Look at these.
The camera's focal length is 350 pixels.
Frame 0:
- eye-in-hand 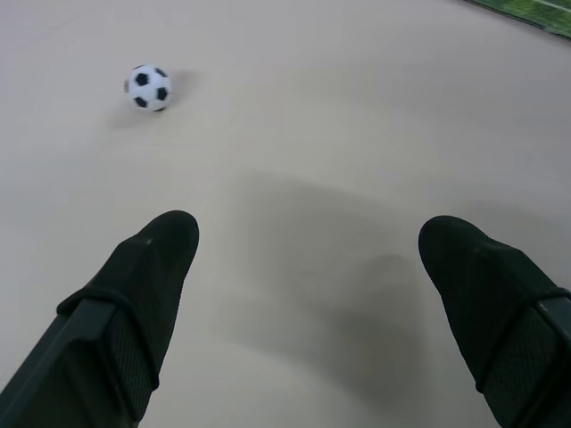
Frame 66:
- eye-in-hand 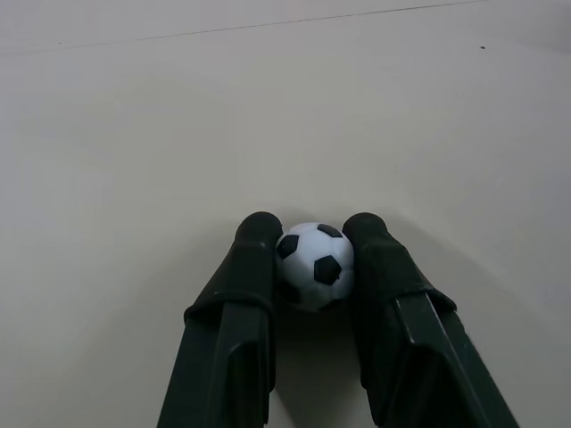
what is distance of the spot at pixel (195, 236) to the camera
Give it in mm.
It's 107 millimetres away.
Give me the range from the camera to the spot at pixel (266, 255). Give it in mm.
The spot at pixel (266, 255) sits about 71 millimetres away.
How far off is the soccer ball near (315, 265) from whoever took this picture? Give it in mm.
Somewhere near 76 millimetres.
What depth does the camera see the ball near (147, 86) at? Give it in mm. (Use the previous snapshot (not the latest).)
Around 190 millimetres.
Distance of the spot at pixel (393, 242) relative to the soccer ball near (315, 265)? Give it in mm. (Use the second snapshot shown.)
~18 millimetres
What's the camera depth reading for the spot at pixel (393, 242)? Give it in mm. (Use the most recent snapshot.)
Maybe 76 millimetres.
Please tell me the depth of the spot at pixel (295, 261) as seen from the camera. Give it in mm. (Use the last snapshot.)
The camera is 77 millimetres from the spot at pixel (295, 261).
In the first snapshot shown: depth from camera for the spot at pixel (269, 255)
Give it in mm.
130 millimetres, roughly.
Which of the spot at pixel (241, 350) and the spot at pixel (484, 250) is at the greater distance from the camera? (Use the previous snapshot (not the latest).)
The spot at pixel (241, 350), by depth.
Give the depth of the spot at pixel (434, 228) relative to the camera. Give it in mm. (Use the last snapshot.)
That's 108 millimetres.
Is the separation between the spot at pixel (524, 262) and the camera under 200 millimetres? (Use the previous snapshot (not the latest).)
yes
